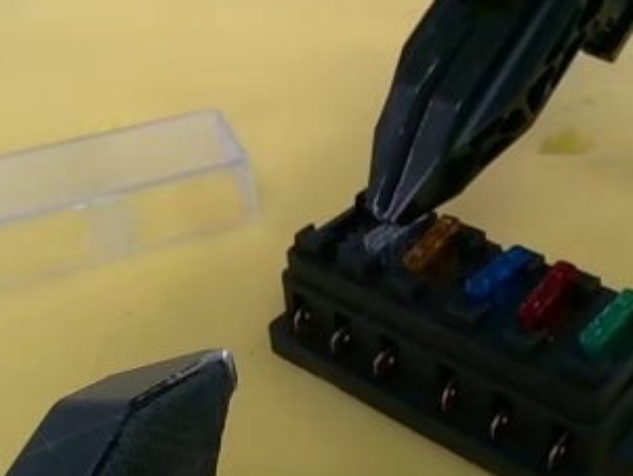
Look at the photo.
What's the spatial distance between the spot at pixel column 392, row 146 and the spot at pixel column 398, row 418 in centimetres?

6.2 centimetres.

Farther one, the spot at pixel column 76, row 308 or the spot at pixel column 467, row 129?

The spot at pixel column 76, row 308.

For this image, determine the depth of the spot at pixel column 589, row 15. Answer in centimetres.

19.9 centimetres.

